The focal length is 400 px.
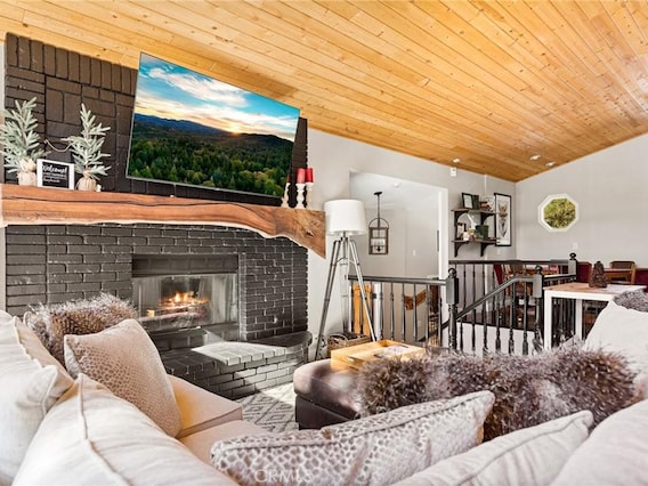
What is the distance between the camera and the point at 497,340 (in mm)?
3486

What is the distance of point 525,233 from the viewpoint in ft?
23.9

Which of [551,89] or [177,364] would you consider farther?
[551,89]

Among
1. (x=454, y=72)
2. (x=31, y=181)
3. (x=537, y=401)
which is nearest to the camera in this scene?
(x=537, y=401)

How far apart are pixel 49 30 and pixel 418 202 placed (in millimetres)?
5659

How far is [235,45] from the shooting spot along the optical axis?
279 centimetres

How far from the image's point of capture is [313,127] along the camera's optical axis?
4148mm

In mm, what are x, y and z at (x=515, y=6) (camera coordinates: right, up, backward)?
(1327, 1643, -2739)

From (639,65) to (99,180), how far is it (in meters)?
4.90

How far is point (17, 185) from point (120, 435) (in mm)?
2309

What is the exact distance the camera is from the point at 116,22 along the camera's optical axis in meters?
2.49

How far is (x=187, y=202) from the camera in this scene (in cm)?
303

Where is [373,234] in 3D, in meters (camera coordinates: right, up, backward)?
(0.91, 0.16, -7.31)

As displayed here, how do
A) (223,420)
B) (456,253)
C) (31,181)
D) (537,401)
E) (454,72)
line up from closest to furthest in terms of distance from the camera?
(537,401), (223,420), (31,181), (454,72), (456,253)

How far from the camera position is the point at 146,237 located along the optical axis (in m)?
3.08

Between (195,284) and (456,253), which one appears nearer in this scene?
(195,284)

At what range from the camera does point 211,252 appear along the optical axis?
135 inches

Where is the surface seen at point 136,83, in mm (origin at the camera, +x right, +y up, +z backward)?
(-1310, 1114, -2862)

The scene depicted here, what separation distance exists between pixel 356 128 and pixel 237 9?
1999 mm

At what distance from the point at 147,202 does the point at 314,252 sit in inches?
65.1

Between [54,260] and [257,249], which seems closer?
[54,260]

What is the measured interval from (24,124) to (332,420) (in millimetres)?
2451

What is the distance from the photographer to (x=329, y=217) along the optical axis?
13.0ft
